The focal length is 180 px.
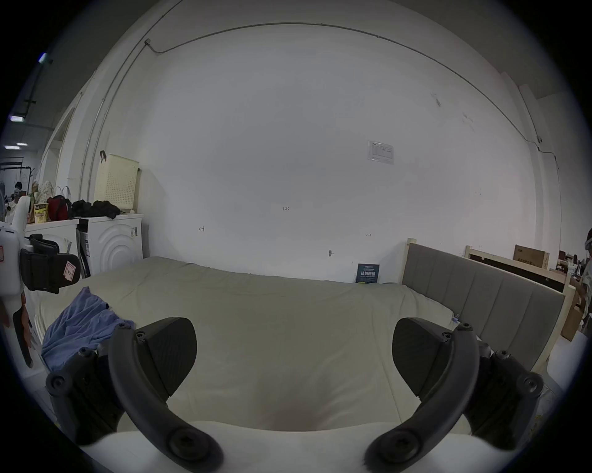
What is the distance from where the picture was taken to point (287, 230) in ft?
4.040

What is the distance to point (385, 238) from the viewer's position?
4.005 ft

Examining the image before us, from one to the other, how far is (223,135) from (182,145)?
402 millimetres

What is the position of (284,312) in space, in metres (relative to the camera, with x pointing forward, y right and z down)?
(0.716, -0.050, 0.331)

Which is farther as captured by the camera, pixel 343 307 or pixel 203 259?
pixel 203 259

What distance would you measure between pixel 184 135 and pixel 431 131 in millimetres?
2213

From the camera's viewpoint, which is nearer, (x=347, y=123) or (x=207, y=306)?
(x=207, y=306)

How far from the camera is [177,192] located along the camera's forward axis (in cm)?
121.8

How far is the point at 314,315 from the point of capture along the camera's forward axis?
70.9cm

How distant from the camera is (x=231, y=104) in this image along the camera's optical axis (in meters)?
1.131

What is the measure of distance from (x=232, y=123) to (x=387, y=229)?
147.5 cm

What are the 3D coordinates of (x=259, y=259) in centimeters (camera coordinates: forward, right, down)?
(125.6, -27.2, 16.9)

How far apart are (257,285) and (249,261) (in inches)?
12.64

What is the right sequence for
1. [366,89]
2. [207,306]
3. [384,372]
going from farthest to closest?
[366,89]
[207,306]
[384,372]

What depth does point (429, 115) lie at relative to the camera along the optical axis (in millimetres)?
1061

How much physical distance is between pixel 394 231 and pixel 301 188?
2.555ft

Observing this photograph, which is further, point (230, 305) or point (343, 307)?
point (343, 307)

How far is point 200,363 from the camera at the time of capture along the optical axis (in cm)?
35.8

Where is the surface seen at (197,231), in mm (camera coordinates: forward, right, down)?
(1248, -783, -39)

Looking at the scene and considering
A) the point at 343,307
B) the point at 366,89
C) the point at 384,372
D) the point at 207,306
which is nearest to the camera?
the point at 384,372

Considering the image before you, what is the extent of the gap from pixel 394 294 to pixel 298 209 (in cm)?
84.7

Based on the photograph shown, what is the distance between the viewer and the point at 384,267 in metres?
1.243

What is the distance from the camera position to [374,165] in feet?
3.832
